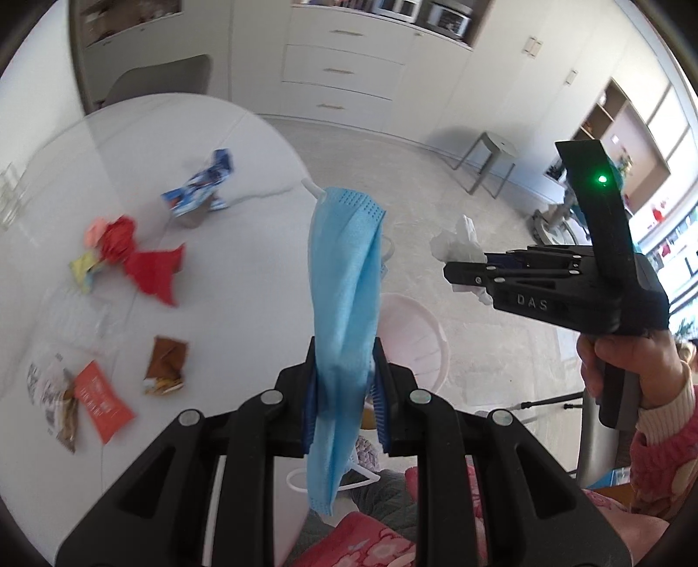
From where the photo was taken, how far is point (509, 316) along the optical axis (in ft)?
4.217

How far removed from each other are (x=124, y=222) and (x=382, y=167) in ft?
5.412

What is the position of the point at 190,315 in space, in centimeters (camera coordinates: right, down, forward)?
(-16.3, 3.3, 25.2)

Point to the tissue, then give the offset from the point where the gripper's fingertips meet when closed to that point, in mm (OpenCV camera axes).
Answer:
(458, 242), offset (95, -69, 76)

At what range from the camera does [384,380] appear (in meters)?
0.085

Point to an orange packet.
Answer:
[102,405]

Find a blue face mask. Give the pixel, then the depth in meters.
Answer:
[344,279], 0.097 meters

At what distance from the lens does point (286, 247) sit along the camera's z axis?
315mm

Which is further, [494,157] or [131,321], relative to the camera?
[494,157]

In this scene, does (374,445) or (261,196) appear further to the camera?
(374,445)

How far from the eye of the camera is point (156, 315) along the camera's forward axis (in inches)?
9.52

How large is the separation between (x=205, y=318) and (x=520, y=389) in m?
1.434

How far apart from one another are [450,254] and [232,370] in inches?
8.93

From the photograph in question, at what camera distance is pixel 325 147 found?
1639 millimetres

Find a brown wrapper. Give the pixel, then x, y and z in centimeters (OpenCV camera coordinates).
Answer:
(165, 362), at (-16.9, 7.4, 20.7)

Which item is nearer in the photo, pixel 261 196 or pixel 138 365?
pixel 138 365

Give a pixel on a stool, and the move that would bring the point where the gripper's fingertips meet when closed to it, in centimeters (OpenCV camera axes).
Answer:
[490, 161], offset (100.1, -87.5, 136.8)

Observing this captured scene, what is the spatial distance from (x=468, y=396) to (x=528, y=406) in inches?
15.76

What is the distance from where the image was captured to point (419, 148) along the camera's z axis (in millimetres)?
1870

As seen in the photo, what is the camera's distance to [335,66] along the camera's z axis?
4.404ft

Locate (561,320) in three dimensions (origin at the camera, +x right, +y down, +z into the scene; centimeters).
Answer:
(11.3, 1.9, 10.5)

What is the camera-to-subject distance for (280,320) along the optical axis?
272 millimetres
